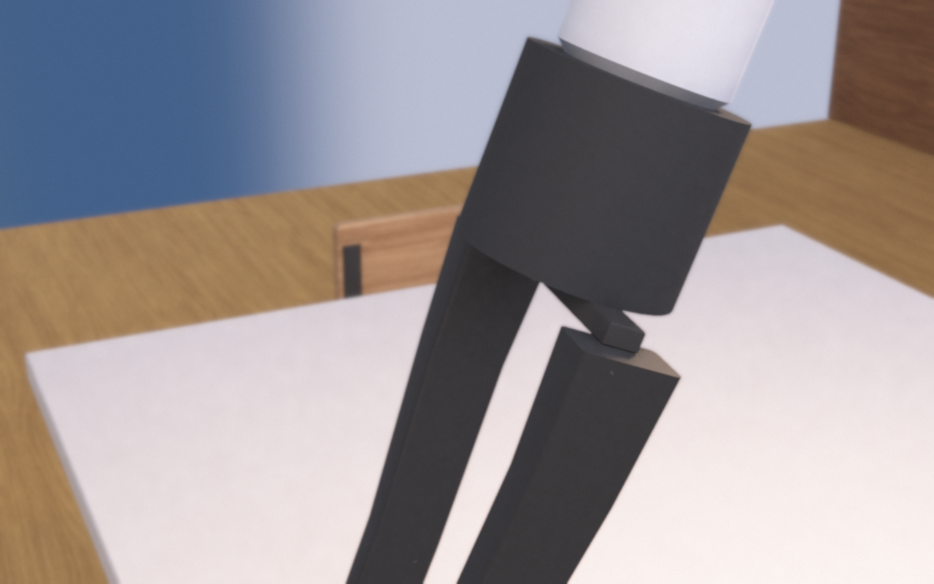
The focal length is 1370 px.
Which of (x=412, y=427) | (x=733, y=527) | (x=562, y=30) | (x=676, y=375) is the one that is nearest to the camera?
(x=676, y=375)

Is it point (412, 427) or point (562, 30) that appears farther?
point (412, 427)

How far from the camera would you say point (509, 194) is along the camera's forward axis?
339mm

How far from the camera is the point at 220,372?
4.468 ft

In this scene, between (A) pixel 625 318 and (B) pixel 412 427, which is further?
(B) pixel 412 427

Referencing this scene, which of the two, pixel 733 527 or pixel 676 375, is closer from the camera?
pixel 676 375

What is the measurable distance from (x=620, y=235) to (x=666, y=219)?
0.012 metres

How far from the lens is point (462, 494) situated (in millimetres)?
1146

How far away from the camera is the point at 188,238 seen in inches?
170.80

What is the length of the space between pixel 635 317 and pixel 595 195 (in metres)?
1.177

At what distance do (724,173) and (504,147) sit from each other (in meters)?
0.055

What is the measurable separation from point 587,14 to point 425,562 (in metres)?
0.178

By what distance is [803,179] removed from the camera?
4939 mm

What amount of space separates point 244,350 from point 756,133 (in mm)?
4392

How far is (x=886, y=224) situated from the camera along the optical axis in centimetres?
449.5

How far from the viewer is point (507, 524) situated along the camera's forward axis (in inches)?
12.98

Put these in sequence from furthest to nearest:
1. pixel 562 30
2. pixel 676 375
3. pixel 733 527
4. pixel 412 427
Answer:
1. pixel 733 527
2. pixel 412 427
3. pixel 562 30
4. pixel 676 375

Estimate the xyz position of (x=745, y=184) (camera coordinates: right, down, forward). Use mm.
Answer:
(996, -385, 4888)

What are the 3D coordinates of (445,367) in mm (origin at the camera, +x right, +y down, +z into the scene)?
(-6, 22, 407)

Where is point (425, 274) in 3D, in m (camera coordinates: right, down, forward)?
(-0.061, -0.025, 1.999)

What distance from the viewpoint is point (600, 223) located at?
0.330m

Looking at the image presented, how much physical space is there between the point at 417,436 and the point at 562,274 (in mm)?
96

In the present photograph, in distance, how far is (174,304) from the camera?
3.840 meters
